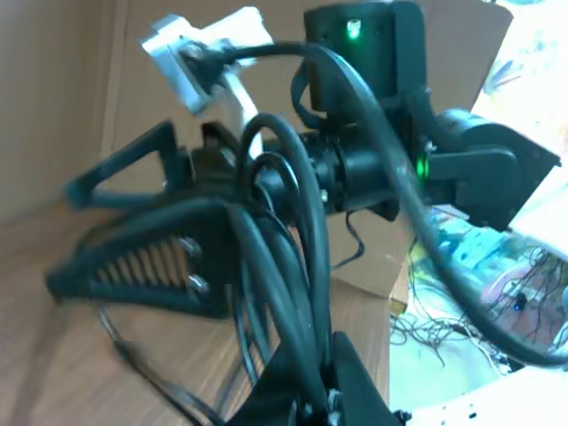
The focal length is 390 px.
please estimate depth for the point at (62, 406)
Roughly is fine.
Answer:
0.5 m
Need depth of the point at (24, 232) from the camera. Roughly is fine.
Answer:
0.8 m
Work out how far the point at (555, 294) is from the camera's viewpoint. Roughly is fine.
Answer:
2.3 m
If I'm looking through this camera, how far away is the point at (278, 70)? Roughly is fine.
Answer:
0.8 m
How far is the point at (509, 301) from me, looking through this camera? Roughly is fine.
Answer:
2.4 m
